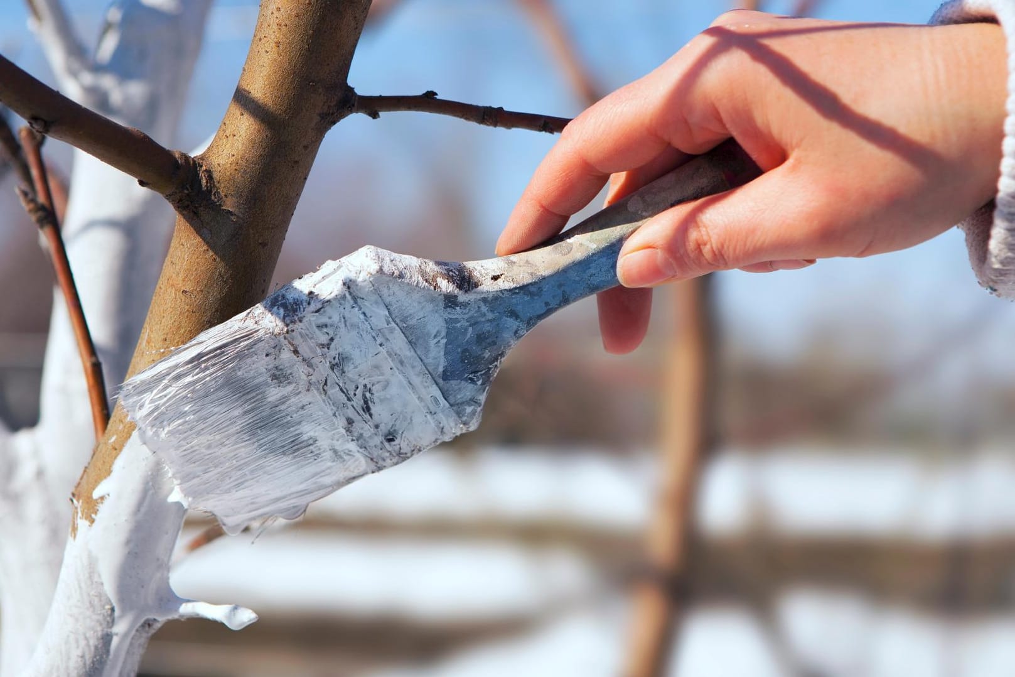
Input: Give me the depth of the wooden brush handle near (606, 237). Measure in centimetres.
Output: The wooden brush handle near (606, 237) sits about 31.4 cm away.
Input: Give me the depth of the thin twig near (64, 276). Measure in centimetres.
Output: The thin twig near (64, 276) sits about 37.3 cm away.
Input: Give me the depth of the paintbrush near (373, 359). Measure in centimetres.
Output: The paintbrush near (373, 359) sits about 29.4 cm away.
